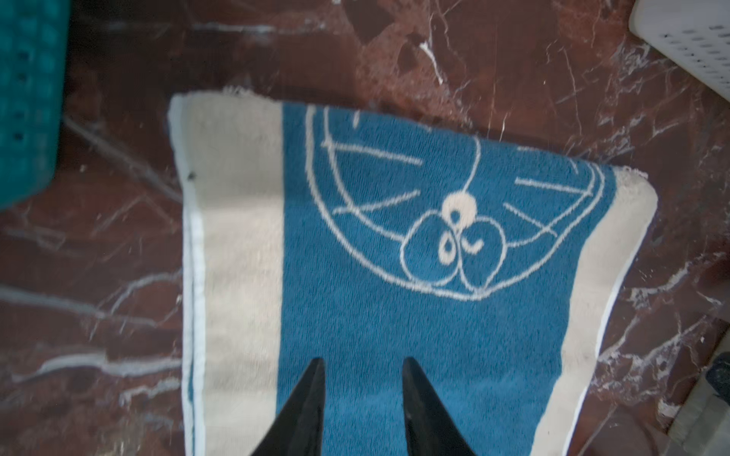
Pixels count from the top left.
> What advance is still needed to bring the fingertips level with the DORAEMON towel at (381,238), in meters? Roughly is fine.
approx. 0.10 m
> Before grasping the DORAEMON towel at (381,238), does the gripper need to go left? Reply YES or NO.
NO
